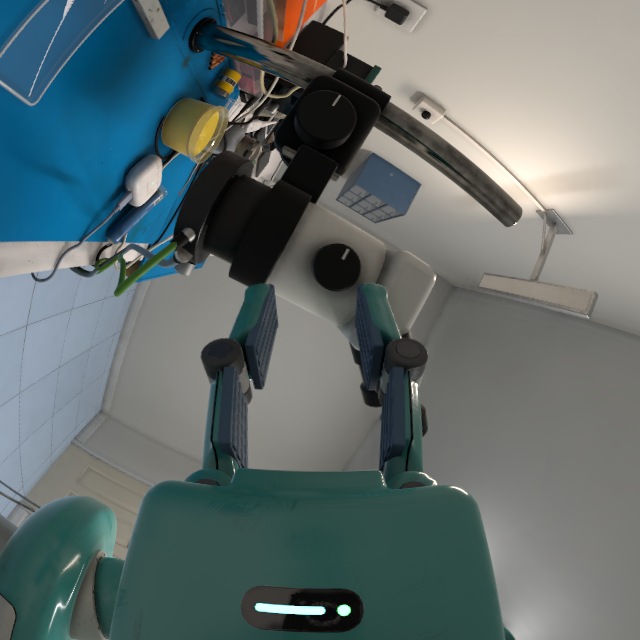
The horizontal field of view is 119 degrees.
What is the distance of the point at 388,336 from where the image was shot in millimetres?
110

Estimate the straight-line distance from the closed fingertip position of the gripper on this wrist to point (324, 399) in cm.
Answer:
268.0

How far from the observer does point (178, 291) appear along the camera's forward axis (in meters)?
2.33

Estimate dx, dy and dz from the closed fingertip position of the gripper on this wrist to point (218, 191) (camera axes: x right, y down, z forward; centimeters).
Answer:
(-5.8, -7.7, 2.7)

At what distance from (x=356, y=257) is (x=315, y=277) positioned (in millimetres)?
26

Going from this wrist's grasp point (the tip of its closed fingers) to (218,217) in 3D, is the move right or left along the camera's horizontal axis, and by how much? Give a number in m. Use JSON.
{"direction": "left", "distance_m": 0.061}

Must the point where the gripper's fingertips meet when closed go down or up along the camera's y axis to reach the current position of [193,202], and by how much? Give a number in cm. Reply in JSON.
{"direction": "up", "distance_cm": 7.1}

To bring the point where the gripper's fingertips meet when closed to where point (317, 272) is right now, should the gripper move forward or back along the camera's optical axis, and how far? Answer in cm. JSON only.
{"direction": "forward", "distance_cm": 3.5}

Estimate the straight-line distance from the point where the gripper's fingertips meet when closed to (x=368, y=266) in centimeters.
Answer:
7.5

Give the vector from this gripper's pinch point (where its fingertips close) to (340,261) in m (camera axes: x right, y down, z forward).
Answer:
(0.014, -0.034, 0.036)

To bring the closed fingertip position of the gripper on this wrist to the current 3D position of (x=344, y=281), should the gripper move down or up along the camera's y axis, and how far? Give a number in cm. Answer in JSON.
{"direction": "up", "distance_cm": 2.3}

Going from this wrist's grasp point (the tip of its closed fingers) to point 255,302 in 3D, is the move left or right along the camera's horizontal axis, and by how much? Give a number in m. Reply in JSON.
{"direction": "left", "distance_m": 0.025}

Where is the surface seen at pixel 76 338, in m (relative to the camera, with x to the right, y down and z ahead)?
(-1.548, 0.118, 1.528)

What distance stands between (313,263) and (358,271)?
26 mm

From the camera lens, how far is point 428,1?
1.014ft

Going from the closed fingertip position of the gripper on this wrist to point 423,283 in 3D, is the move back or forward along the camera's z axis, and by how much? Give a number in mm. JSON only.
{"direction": "forward", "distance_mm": 54}

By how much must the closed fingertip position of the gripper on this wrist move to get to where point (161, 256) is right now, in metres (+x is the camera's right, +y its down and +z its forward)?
(-0.092, -0.039, 0.026)

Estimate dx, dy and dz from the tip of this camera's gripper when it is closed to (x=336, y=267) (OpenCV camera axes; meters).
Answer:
(0.011, -0.031, 0.036)

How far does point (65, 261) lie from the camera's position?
233mm

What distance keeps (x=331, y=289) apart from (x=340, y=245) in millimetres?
26
